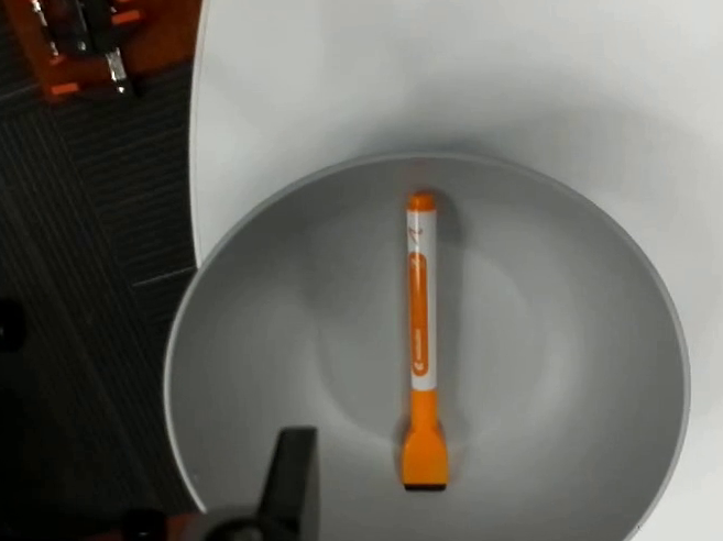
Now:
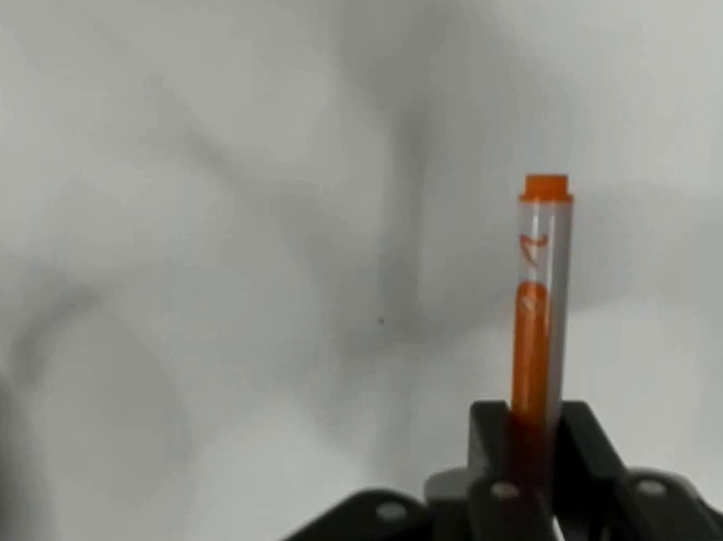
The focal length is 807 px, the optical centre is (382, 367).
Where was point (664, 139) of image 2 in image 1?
out of view
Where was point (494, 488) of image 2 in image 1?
on the gripper
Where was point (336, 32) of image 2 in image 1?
out of view
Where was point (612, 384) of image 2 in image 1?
out of view
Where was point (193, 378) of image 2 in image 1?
out of view
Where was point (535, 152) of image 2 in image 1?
out of view
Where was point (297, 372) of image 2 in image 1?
out of view
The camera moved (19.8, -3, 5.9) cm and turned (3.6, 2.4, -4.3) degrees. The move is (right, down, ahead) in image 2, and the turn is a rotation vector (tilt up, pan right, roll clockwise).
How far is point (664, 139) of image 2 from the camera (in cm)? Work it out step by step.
Same point in image 1: out of view, so can't triangulate
Depth by eye ≈ 21.9 cm
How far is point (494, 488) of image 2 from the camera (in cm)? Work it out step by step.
Same point in image 1: it moves with the camera, so can't triangulate
Depth by eye ≈ 12.8 cm
